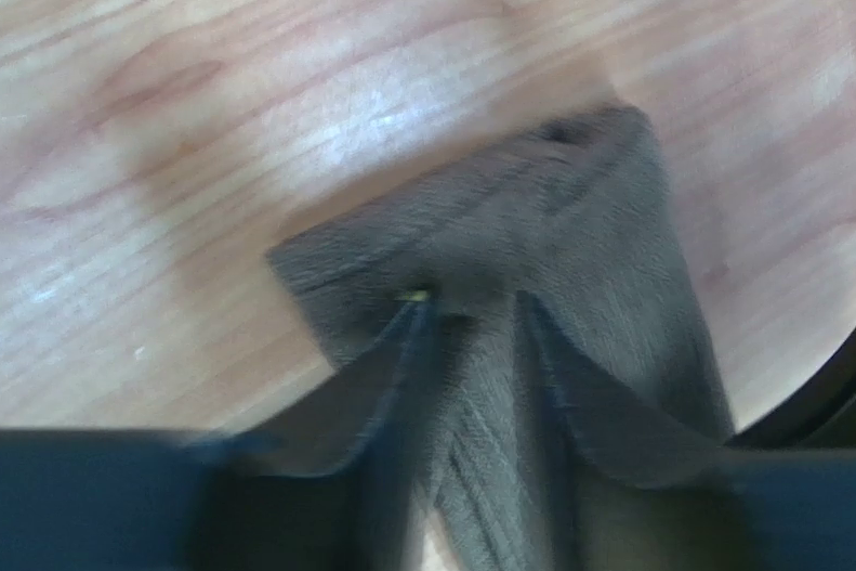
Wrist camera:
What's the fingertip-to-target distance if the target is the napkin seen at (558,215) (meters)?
0.035 meters
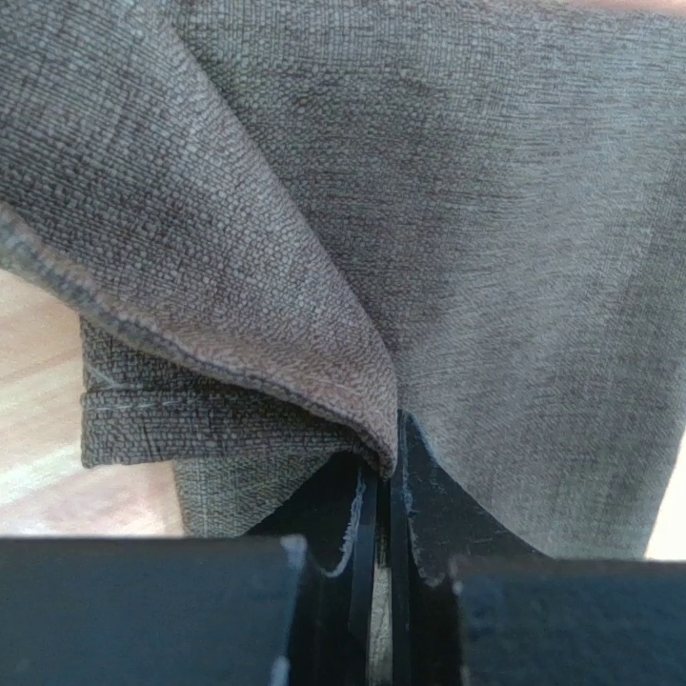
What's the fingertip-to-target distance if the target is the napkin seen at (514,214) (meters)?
0.061 meters
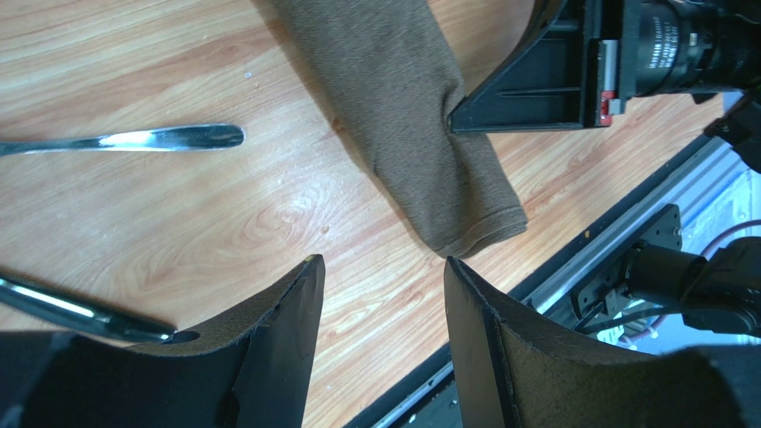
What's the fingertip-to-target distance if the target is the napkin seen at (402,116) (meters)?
0.140 meters
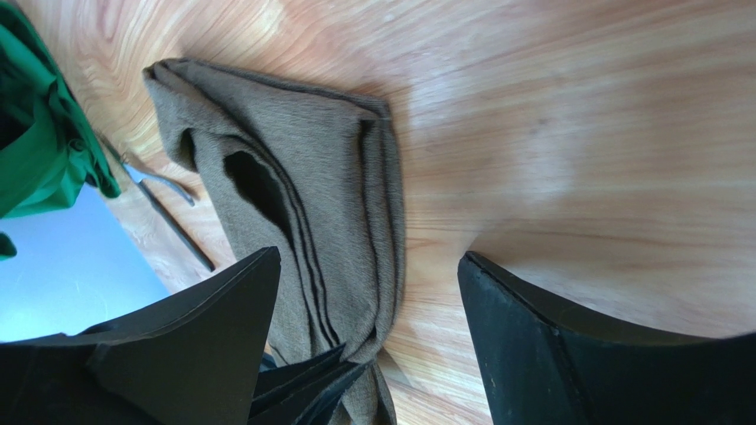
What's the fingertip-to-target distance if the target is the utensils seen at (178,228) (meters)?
0.355 meters
